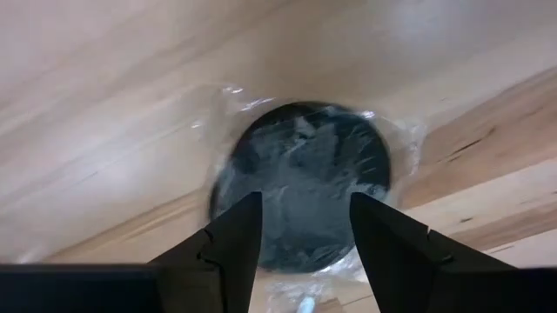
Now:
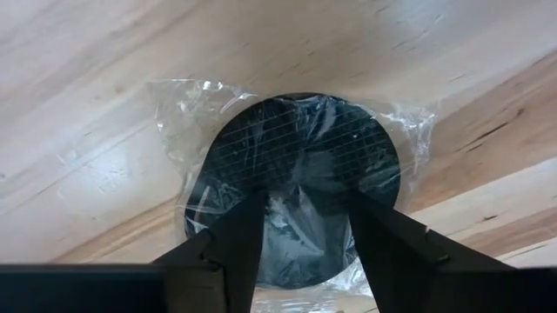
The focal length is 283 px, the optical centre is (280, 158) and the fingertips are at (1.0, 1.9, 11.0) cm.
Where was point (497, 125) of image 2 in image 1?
[473, 141]
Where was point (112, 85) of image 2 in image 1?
[159, 92]
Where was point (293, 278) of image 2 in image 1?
[294, 264]
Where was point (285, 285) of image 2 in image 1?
[286, 271]
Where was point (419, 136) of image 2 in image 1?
[410, 147]
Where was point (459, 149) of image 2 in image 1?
[440, 159]
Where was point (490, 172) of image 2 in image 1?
[466, 180]
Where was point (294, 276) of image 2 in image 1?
[295, 263]
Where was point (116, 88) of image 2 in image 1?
[160, 94]
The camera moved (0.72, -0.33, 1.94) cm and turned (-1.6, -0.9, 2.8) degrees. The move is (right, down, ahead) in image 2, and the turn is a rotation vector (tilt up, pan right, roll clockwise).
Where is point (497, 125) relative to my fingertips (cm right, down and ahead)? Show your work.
In image 1: (473, 141)
Lens distortion: small
With the camera's turn undone = (473, 141) rotated by (1.6, 0.9, -2.8) degrees = (479, 123)
Shift in x = 479 − 497 = -18 px
Pixels from centre = 479 − 280 = 199 px
Depth = (focal length × move right − pixels from centre × move ahead) / shift = (283 × 0.72 − 199 × 1.94) / (-18) = (203.76 − 386.06) / (-18) = -182.3 / (-18) = 10.1 cm
Right of the camera ≈ 7.9 cm
Down from the camera ≈ -1.2 cm
Offset = (right, down, depth) − fingertips = (7.9, -1.2, 10.1) − (1.0, 1.9, 11.0) = (6.9, -3.1, -0.9) cm
Between the fingers? no
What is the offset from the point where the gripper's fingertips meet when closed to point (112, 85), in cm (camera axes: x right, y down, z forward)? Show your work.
In image 1: (159, 92)
Lens distortion: small
With the camera's turn undone = (159, 92) rotated by (1.6, 0.9, -2.8) degrees = (160, 90)
Shift in x = 160 − 112 = 48 px
Pixels from centre = 160 − 280 = -120 px
Depth = (focal length × move right − pixels from centre × move ahead) / shift = (283 × 0.72 − (-120) × 1.94) / 48 = (203.76 − (-232.8)) / 48 = 436.56 / 48 = 9.1 cm
Right of the camera = (x − centre x) × depth / focal length = (112 − 280) × 9.1 / 283 = -5.4 cm
Down from the camera = (y − centre y) × depth / focal length = (85 − 158) × 9.1 / 283 = -2.3 cm
Offset = (right, down, depth) − fingertips = (-5.4, -2.3, 9.1) − (1.0, 1.9, 11.0) = (-6.4, -4.2, -1.9) cm
Between the fingers? no
